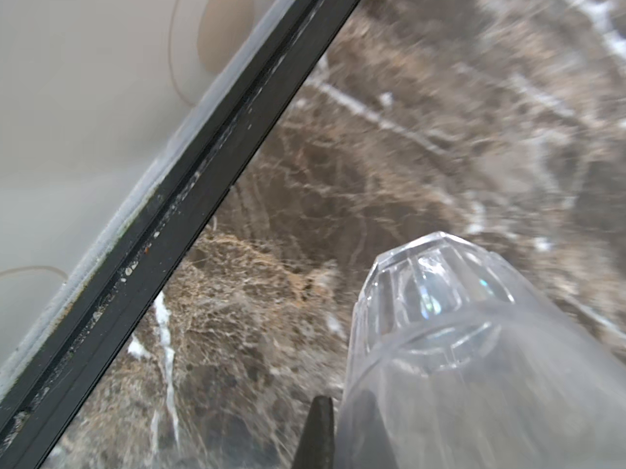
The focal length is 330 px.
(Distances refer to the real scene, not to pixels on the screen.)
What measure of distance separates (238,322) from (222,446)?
0.184 ft

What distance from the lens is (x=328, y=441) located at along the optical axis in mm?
76

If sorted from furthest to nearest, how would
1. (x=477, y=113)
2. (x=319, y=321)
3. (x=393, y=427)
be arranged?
1. (x=477, y=113)
2. (x=319, y=321)
3. (x=393, y=427)

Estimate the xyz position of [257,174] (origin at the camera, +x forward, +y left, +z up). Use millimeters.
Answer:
(188, 30, 31)

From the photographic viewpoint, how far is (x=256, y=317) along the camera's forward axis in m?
0.177

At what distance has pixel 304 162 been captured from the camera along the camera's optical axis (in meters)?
0.190

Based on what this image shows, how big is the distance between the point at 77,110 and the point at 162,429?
146 mm

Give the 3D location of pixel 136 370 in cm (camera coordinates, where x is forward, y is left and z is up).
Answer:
(17.2, 8.7, -6.3)

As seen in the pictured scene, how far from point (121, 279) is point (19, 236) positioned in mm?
63

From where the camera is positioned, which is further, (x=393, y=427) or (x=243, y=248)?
(x=243, y=248)

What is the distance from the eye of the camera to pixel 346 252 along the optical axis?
0.183 metres

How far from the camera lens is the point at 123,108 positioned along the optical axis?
0.594ft

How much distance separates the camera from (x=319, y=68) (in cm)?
19.8

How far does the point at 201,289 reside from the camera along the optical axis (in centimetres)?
17.9

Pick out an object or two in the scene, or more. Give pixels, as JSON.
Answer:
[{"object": "clear glass", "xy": [435, 343]}, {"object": "black frame rail", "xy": [161, 242]}]

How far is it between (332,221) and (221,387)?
0.324 ft

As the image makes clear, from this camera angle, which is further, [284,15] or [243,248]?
[284,15]

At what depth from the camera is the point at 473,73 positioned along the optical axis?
0.202 m
